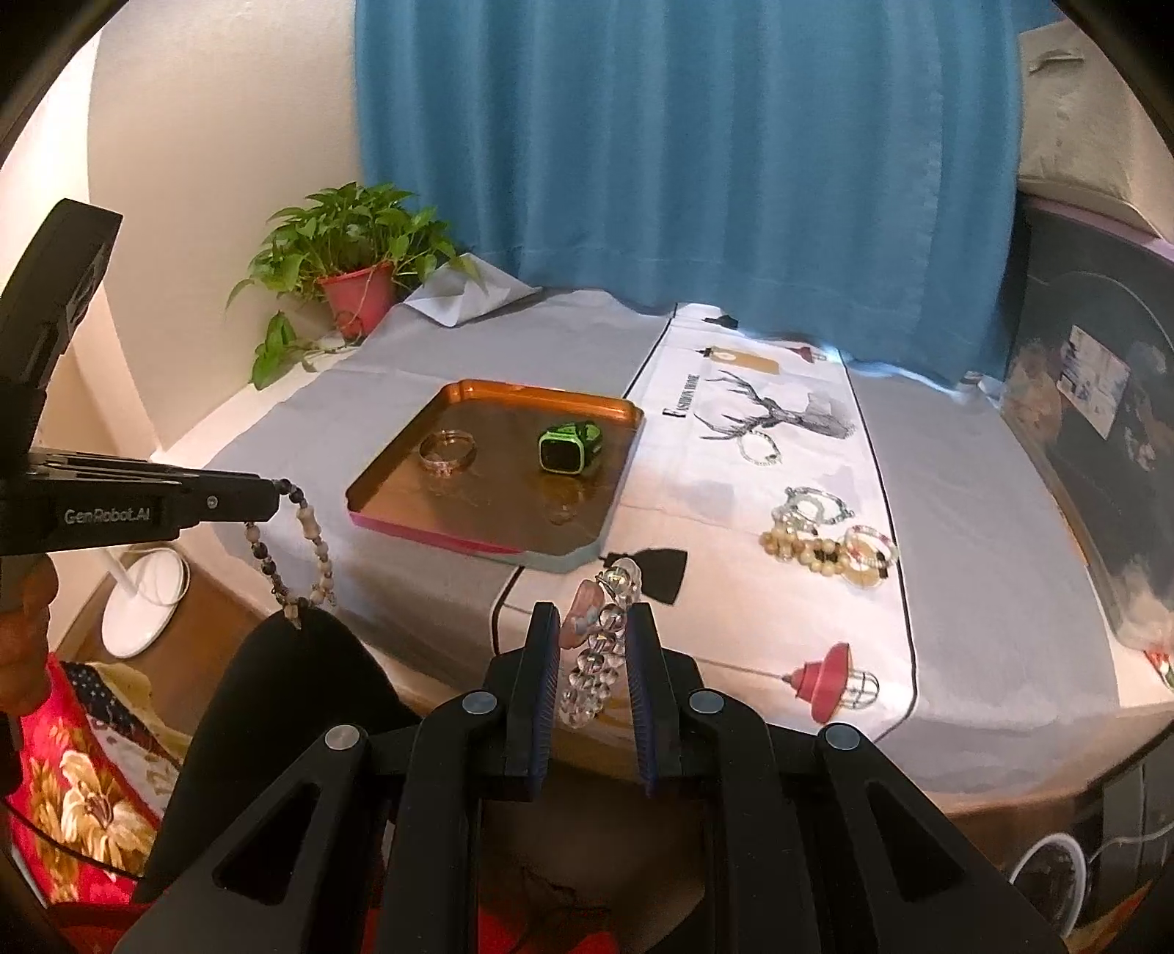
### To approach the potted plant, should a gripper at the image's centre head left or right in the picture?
left

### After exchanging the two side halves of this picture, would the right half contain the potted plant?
yes

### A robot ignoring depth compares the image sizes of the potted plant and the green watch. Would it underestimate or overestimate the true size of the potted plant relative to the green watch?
underestimate

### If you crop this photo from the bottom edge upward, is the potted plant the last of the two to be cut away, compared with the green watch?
yes

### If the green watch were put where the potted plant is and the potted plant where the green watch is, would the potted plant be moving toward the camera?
yes

